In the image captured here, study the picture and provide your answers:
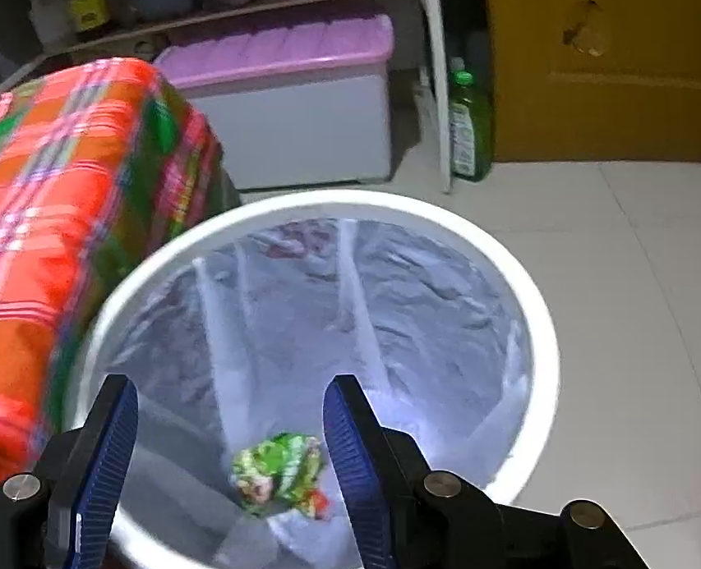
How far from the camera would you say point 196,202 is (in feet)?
1.50

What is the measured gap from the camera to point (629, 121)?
101.6 centimetres

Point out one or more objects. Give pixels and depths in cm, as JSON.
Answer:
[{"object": "crumpled green wrapper", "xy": [280, 471], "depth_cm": 34.8}, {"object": "white round bin", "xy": [395, 205], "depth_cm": 30.4}, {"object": "plaid tablecloth", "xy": [66, 172], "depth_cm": 29.9}]

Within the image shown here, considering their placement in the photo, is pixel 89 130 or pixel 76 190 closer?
pixel 76 190

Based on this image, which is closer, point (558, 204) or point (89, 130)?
point (89, 130)

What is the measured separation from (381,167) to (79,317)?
3.017ft

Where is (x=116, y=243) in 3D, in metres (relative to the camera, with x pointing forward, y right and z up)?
(0.296, -0.148, 0.026)

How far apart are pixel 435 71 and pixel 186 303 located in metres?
0.75

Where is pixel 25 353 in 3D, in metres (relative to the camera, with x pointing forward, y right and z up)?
(0.193, -0.145, -0.033)

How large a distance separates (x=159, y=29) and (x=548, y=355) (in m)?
1.18

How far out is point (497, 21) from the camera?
0.89 m

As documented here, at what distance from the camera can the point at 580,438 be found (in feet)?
2.19

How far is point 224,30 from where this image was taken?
43.01 inches

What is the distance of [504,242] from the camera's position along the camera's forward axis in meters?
0.95

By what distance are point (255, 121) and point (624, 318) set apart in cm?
81.2

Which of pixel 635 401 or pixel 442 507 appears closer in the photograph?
pixel 442 507

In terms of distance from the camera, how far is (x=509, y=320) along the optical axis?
0.826ft

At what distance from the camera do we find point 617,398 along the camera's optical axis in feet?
2.30
